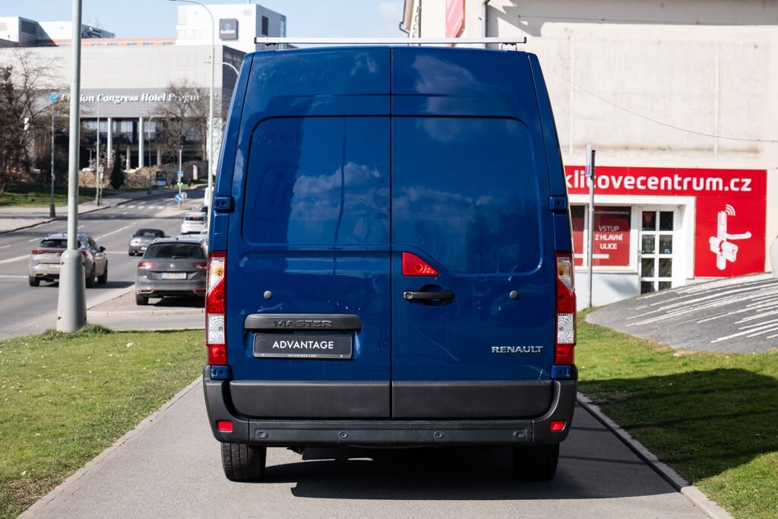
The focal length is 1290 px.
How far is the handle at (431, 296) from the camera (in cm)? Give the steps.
Edges: (402, 296), (453, 296)
Physical size ~ 27.5 cm
Size in pixels = 453 - 402 = 51 px
Depth = focal length * physical size / size in pixels = 1290 * 27.5 / 51 = 695.6 cm
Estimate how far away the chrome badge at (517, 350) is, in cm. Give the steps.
Edges: (491, 349), (543, 349)
Physical size ~ 28.3 cm
Size in pixels = 543 - 491 = 52 px
Depth = focal length * physical size / size in pixels = 1290 * 28.3 / 52 = 702.1 cm
